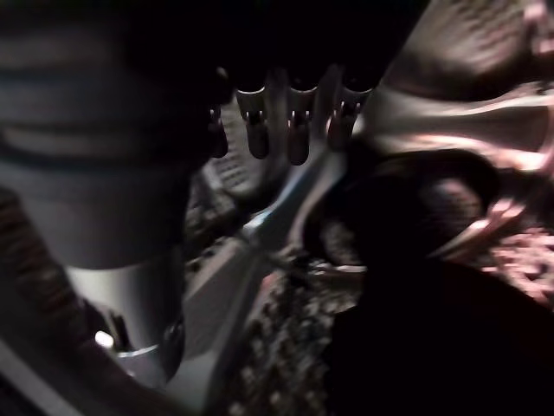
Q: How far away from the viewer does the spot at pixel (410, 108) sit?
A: 13.6 centimeters.
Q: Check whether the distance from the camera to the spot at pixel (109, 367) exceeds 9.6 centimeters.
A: Yes.
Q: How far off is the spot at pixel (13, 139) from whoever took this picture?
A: 4.6 centimeters.
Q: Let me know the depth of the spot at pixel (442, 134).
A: 14.0 centimeters.
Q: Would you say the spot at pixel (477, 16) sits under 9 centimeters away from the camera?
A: No.
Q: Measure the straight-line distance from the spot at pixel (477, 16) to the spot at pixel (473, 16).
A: 0.2 centimeters.
